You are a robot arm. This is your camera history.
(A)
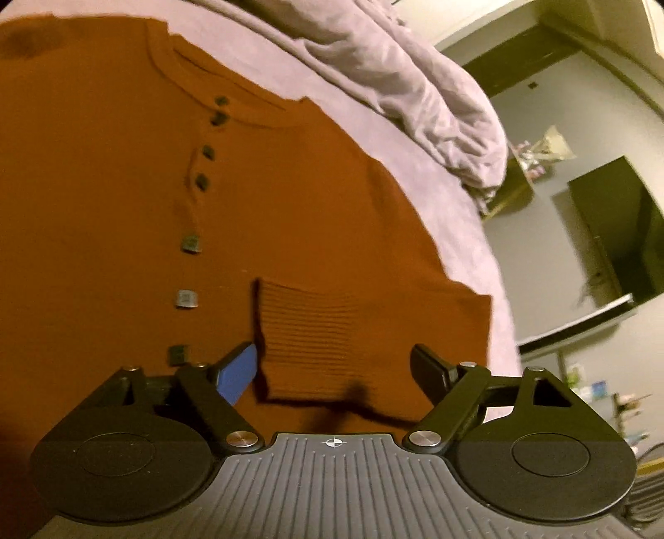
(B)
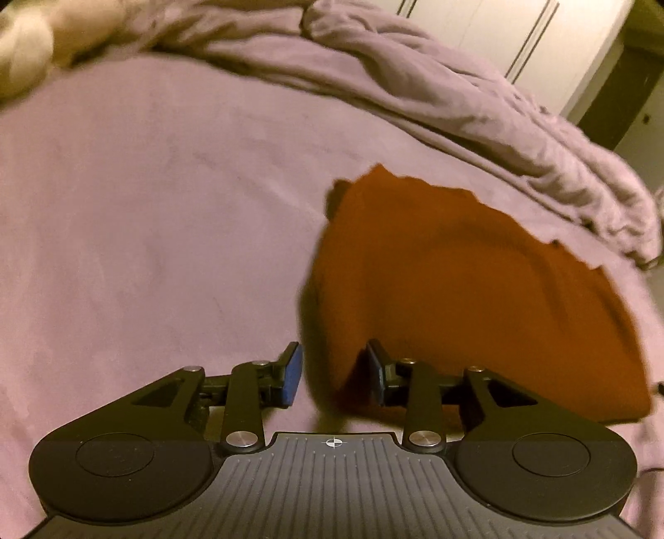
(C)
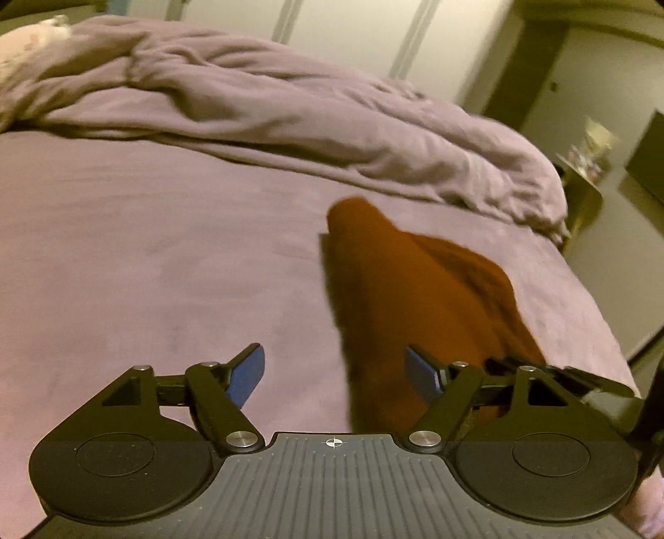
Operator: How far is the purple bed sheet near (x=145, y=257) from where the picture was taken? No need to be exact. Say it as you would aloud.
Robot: Ten inches.
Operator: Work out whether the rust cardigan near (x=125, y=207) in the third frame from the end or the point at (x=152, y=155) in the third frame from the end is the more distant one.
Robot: The point at (x=152, y=155) in the third frame from the end.
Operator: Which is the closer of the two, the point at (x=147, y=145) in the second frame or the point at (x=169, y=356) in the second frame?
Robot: The point at (x=169, y=356) in the second frame.
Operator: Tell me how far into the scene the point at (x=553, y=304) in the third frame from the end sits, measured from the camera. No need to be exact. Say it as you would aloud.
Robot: Sixty-two inches.
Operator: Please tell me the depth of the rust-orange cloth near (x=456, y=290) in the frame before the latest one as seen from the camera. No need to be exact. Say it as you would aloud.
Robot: Eight inches.
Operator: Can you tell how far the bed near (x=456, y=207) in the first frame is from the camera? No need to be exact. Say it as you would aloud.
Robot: Twenty-two inches.
